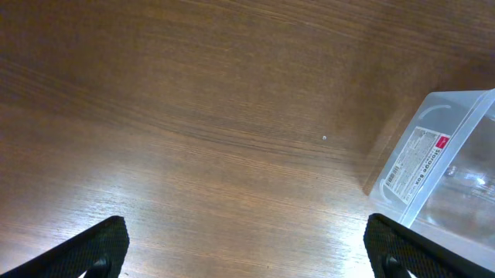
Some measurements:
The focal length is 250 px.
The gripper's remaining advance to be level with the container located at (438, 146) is 15.5 cm.
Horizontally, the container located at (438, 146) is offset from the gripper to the right.
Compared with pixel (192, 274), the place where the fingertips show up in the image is higher.
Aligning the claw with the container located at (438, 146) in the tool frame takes 19.5 cm to the right and 4.6 cm down.
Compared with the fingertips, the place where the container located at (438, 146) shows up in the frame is higher.
